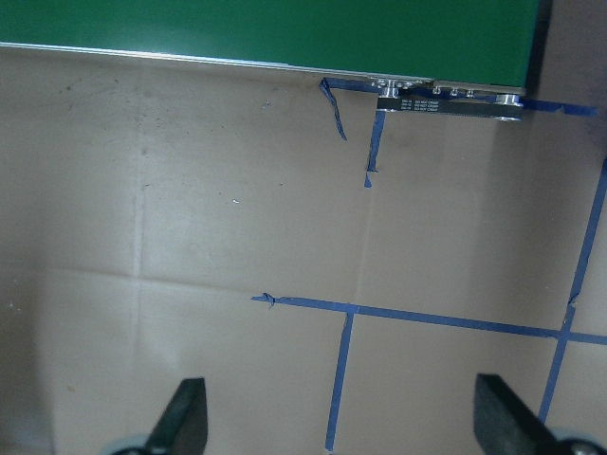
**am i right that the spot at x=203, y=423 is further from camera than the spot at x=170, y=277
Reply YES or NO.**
NO.

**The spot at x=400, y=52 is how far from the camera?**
It's 37.6 centimetres away.

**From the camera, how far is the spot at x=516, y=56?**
37.2 centimetres.

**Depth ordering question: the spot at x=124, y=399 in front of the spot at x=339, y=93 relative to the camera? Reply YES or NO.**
NO.

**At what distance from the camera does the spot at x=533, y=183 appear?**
It's roughly 45.9 centimetres from the lens.

